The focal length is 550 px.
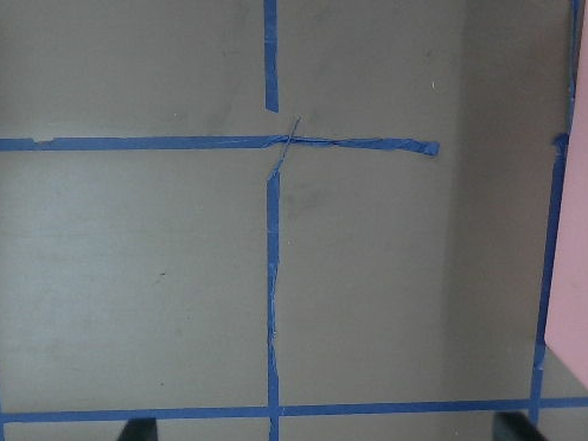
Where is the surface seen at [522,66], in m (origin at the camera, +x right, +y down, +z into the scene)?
(0.180, -0.121, 0.441)

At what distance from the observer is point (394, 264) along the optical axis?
18.34 inches

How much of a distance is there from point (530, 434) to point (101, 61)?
0.395 m

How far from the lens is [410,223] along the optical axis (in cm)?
46.0

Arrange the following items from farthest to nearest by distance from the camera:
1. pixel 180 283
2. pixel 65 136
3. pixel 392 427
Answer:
1. pixel 392 427
2. pixel 180 283
3. pixel 65 136

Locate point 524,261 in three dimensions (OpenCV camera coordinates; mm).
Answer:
(196, 35, 472)

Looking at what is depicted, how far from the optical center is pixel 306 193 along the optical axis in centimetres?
45.0

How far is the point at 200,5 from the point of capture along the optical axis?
1.370ft

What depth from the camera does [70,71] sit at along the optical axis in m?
0.421

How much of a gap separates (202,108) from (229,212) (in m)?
0.086

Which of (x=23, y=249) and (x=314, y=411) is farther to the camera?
(x=314, y=411)

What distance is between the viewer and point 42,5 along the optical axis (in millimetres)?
410

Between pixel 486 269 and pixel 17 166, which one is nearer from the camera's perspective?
pixel 17 166

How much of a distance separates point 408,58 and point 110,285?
0.302 metres

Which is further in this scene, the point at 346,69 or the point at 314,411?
the point at 314,411

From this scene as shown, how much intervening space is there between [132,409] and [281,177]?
24.2cm

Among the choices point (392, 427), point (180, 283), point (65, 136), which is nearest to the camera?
point (65, 136)

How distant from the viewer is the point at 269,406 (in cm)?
48.3

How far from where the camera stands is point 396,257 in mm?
465

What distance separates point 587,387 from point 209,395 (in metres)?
0.301

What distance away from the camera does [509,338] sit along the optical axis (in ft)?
1.591

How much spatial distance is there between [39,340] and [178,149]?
0.663ft

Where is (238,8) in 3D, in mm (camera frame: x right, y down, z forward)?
(-42, -161, 420)
